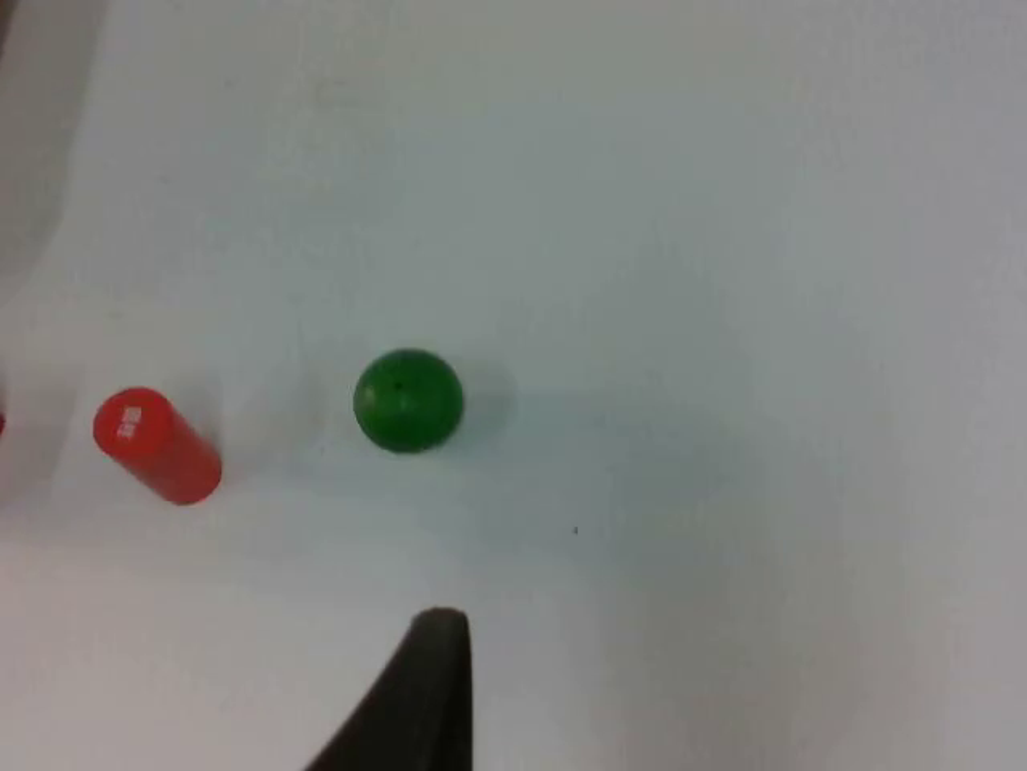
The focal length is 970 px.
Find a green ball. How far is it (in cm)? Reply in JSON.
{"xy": [408, 397], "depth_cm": 37.5}
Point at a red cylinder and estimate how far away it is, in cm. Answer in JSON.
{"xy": [137, 426], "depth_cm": 35.3}
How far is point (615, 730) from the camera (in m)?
0.36
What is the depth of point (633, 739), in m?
0.36
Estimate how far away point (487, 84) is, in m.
0.48
